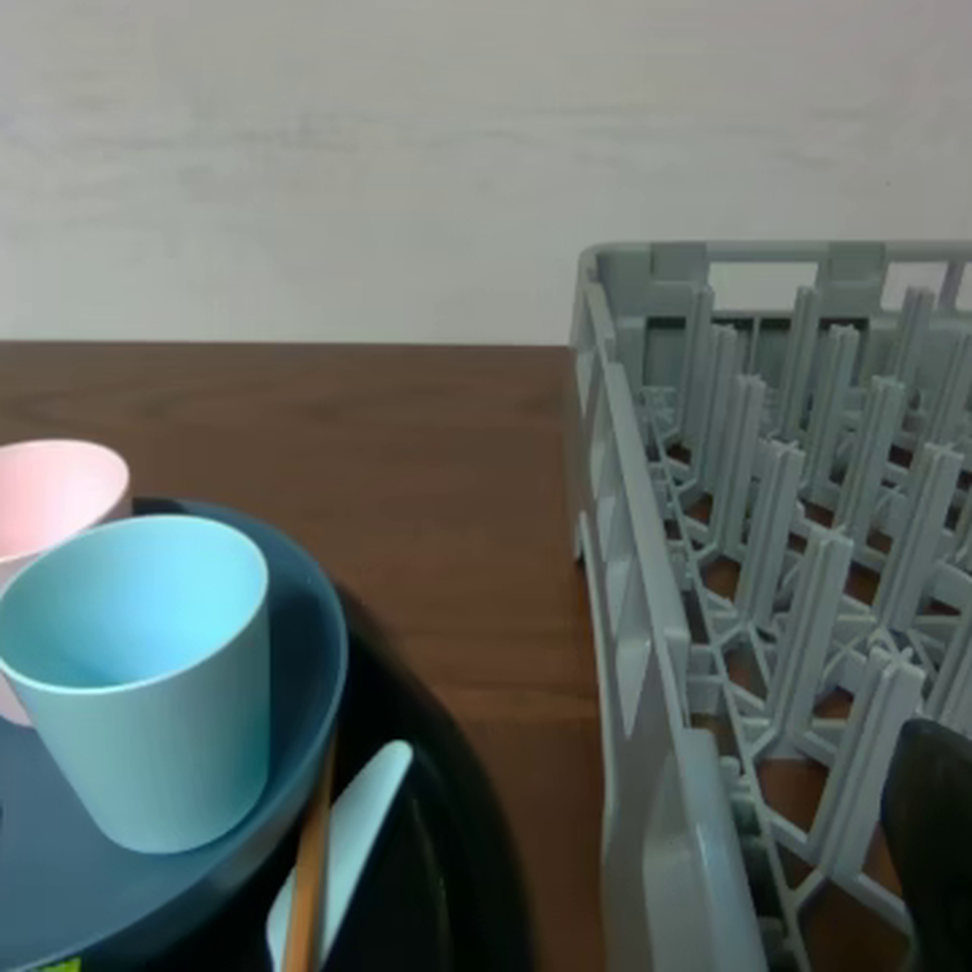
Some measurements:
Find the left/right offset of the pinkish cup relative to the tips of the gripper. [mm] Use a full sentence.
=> To line the gripper up with the pinkish cup, it needs to move 148 millimetres to the left.
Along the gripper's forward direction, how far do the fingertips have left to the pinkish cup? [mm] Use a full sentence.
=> Ignoring sideways offset, the pinkish cup is ahead of the fingertips along the approach axis by 206 millimetres.
